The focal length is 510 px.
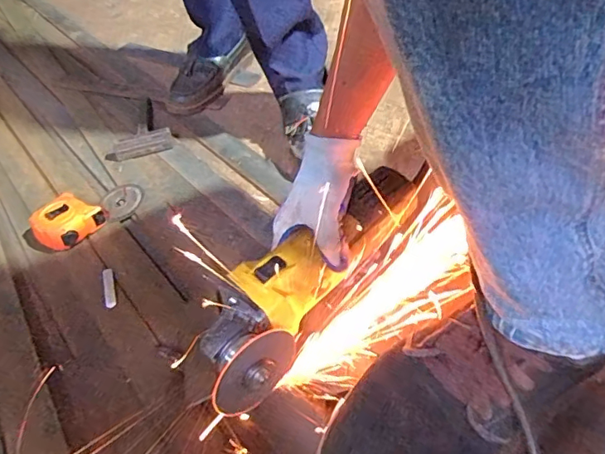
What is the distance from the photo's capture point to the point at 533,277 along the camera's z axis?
0.321 m

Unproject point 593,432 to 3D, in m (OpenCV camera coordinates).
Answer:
(0.244, 0.171, 0.475)

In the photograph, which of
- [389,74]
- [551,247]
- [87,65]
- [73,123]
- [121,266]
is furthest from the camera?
[87,65]

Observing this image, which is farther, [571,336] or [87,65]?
[87,65]

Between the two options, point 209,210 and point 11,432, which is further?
point 209,210

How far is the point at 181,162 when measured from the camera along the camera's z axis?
82.4cm

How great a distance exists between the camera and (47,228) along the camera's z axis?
68.8 cm

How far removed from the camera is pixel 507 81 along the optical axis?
0.826 feet

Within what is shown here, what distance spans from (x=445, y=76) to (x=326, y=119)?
0.811 feet

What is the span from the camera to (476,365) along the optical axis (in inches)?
15.05

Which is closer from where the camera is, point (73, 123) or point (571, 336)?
point (571, 336)

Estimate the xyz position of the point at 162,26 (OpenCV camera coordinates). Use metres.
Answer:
(-0.371, -0.530, 1.271)

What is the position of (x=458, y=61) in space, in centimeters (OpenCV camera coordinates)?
(7.4, -8.1, 24.5)

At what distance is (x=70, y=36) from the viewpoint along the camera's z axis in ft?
4.353

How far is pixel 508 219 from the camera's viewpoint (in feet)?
0.974

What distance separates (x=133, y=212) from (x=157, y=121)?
10.66 inches

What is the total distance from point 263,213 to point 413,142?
0.842 feet

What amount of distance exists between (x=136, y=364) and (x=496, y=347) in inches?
14.63

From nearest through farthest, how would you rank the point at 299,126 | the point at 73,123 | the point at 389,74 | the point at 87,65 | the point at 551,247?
1. the point at 551,247
2. the point at 389,74
3. the point at 299,126
4. the point at 73,123
5. the point at 87,65

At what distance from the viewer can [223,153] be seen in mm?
831

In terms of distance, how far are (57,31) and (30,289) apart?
1027 millimetres

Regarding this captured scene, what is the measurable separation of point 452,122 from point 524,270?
110 mm

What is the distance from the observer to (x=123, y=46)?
124.1cm
